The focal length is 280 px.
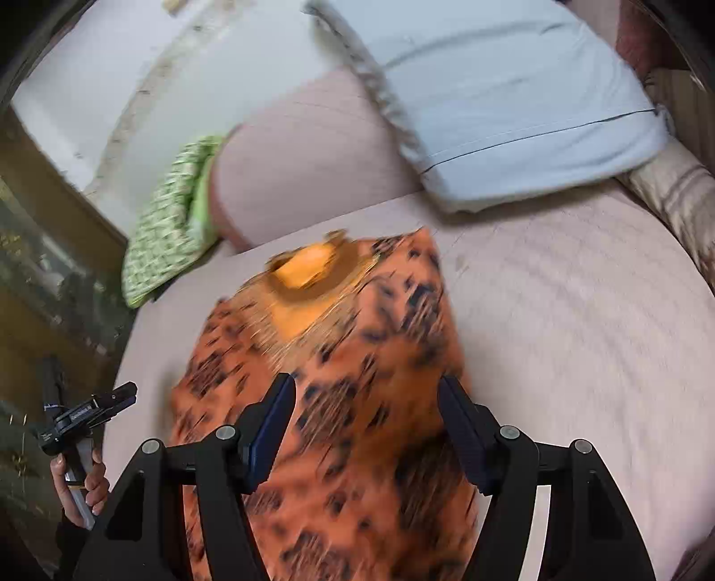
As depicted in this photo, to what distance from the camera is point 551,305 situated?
0.214 m

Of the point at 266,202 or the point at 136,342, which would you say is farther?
the point at 136,342

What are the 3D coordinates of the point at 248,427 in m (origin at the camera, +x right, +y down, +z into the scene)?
(-0.035, 0.039, 0.076)

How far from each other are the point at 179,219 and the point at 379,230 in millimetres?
496

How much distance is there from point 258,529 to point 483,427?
0.814ft

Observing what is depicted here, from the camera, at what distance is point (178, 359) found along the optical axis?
0.452 m

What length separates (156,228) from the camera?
54.8 cm

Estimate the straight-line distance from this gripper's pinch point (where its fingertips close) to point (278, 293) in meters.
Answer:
0.247

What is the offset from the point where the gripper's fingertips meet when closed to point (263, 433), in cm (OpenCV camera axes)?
(-3.1, 0.4, -5.4)

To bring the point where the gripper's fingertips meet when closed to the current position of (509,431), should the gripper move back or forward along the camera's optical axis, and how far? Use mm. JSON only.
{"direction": "back", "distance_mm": 60}

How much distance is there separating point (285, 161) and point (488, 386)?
0.449 metres

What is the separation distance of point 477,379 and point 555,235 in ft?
0.601

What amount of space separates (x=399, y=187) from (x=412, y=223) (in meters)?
0.085

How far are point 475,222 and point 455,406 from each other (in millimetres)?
266

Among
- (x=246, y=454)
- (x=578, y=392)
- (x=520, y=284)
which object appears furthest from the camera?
(x=520, y=284)

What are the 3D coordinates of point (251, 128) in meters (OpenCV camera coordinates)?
(-0.209, -0.341, 0.418)

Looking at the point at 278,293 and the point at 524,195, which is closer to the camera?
the point at 524,195

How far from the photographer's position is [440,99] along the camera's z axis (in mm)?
218

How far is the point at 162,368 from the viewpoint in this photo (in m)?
0.471

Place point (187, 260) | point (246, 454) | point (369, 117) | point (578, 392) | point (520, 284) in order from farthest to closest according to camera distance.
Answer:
point (187, 260), point (369, 117), point (520, 284), point (578, 392), point (246, 454)

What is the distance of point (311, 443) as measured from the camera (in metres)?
0.210

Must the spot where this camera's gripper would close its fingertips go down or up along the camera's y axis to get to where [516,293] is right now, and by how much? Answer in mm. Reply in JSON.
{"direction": "up", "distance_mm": 48}

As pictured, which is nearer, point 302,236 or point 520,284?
point 520,284

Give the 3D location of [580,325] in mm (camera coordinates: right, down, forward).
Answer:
(206, 19, 192)

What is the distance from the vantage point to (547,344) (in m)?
0.202

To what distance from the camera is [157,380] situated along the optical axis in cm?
46.1

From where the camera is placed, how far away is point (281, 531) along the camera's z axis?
0.175 meters
